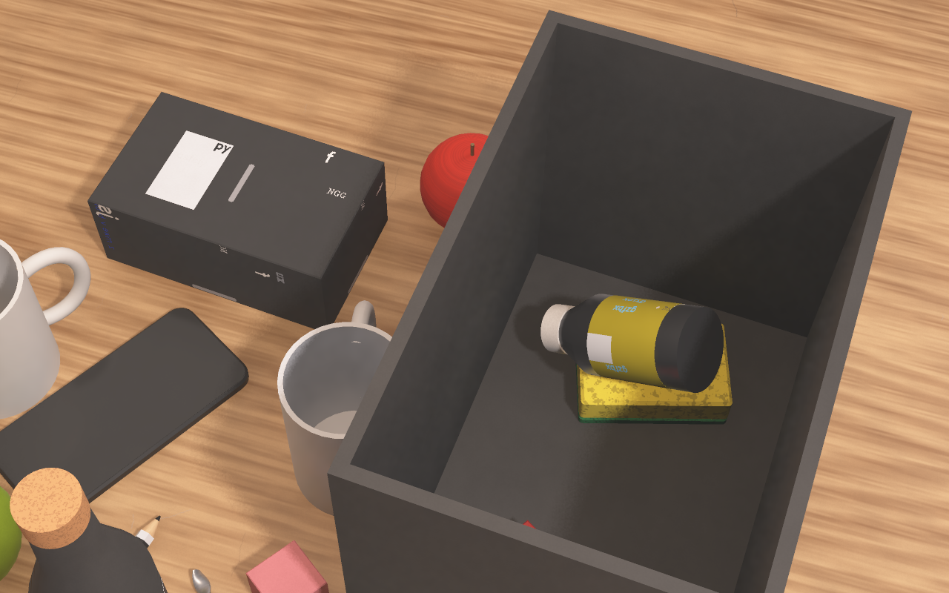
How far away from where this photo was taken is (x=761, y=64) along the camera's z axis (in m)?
1.053

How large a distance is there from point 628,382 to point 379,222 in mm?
204

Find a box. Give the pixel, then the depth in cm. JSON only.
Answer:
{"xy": [242, 210], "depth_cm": 89.1}

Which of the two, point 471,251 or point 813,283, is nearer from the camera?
point 471,251

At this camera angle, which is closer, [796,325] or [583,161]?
[583,161]

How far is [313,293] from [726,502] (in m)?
0.282

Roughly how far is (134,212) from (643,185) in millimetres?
316

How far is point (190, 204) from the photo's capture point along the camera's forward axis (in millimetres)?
894

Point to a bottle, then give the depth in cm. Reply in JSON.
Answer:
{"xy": [638, 340], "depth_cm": 81.1}

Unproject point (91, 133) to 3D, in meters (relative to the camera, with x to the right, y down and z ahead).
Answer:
(-0.271, -0.115, 1.007)

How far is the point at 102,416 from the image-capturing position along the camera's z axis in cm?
87.3

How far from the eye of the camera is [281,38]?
106.0cm

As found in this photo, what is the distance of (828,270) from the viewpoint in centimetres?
85.6

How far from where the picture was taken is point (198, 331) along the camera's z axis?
90.8 centimetres

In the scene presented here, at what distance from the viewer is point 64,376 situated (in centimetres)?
89.8

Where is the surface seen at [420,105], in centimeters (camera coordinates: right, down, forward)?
(-3.9, -13.8, 102.6)

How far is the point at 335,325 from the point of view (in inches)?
31.56

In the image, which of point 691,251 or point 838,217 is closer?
point 838,217

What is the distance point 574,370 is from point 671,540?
0.128 m
